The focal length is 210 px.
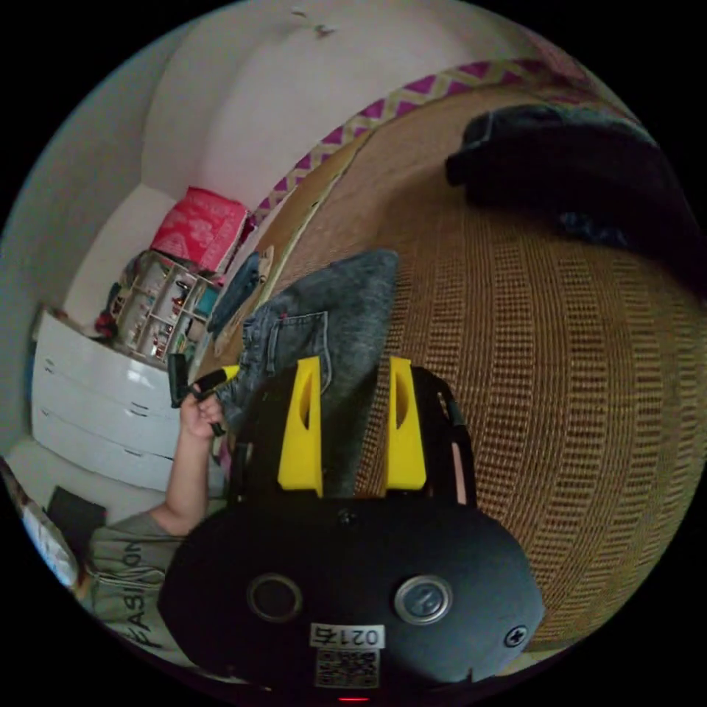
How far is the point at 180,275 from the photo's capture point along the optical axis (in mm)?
1951

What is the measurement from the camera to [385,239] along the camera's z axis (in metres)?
0.336

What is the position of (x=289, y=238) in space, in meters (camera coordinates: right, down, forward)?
(-0.266, -0.470, 0.730)

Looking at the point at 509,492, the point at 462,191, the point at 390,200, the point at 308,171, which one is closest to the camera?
the point at 509,492

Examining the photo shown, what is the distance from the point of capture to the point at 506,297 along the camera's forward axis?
0.568 ft

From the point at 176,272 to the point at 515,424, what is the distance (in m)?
3.185

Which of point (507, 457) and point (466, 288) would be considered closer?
point (507, 457)

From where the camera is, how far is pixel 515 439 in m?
0.138

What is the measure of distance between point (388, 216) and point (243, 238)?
2.631 meters

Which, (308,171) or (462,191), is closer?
(462,191)

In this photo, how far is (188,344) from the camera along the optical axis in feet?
6.888

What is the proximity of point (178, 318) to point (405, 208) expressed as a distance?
9.169 ft

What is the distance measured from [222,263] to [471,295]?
2704 mm

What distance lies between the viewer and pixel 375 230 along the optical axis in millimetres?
367

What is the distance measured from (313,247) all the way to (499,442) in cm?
59.3

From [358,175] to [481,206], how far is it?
0.594 meters

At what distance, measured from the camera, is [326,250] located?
1.544ft

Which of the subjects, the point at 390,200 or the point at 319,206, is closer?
the point at 390,200

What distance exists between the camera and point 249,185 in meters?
1.666

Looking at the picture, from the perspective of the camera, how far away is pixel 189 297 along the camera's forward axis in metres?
2.074

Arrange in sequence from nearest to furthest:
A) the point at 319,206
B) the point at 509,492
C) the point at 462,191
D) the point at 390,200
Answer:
the point at 509,492 → the point at 462,191 → the point at 390,200 → the point at 319,206

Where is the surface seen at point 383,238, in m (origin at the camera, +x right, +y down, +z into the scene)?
(0.050, -0.215, 0.340)

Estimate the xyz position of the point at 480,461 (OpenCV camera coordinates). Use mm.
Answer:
(108, 90, 150)
